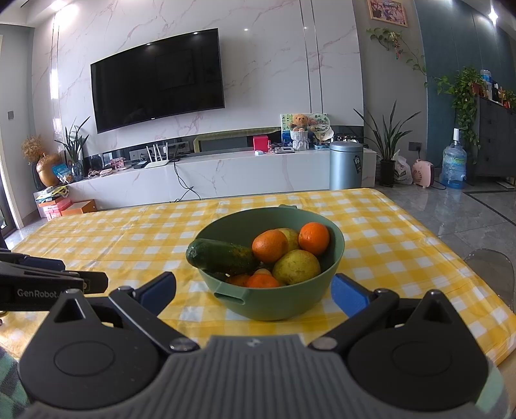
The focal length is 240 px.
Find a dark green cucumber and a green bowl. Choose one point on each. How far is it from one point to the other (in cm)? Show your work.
Dark green cucumber: at (208, 255), depth ≈ 24.0 cm
Green bowl: at (287, 301), depth ≈ 23.6 cm
Gap in the image plane ≈ 9.3 cm
Depth gap = 24.0 - 23.6 = 0.4 cm
Distance = √(gap in the image plane² + depth gap²) = √(9.3² + 0.4²) = 9.3 cm
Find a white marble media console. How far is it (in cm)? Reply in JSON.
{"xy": [242, 172], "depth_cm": 185.2}
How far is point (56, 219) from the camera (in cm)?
68.4
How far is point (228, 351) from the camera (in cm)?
5.2
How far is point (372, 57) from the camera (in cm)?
165.2
